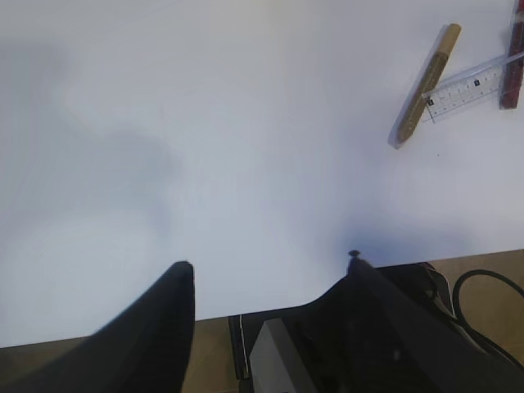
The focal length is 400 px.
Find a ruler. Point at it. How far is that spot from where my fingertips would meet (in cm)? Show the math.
Where the fingertips would meet: at (269, 289), depth ≈ 12.0 cm
Ruler: at (479, 83), depth ≈ 39.1 cm
Ahead = object depth - fingertip depth = 39.1 - 12.0 = 27.1 cm
Right of the fingertips ≈ 20.7 cm
Down from the fingertips ≈ -12.7 cm
Straight-line distance = sqrt(ahead^2 + right^2 + down^2) = sqrt(27.1^2 + 20.7^2 + (-12.7)^2) = 36.4 cm
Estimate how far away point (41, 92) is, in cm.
34.8
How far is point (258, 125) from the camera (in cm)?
36.6
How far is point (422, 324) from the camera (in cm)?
8.3
